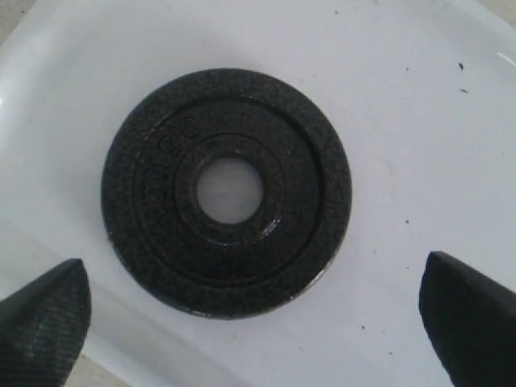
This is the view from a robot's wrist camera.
[request] Find the left/right offset of the black plate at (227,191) relative to the tips of the gripper.
[reply] left: 10 millimeters
[request] Find the gripper displacement, left-right and up-down in the camera view, that aligns it with the white tray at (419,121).
[reply] right: 70 millimeters / up: 35 millimeters
[request] What is the depth gap between the gripper fingertips and the black plate, along the approach direction only?
[reply] roughly 40 millimeters
[request] How far does the arm still need to advance before the fingertips are even with the white tray?
[reply] roughly 63 millimeters
[request] Robot, how far up or down in your own frame do you need to shift to line up with the black plate?
[reply] up: 13 millimeters
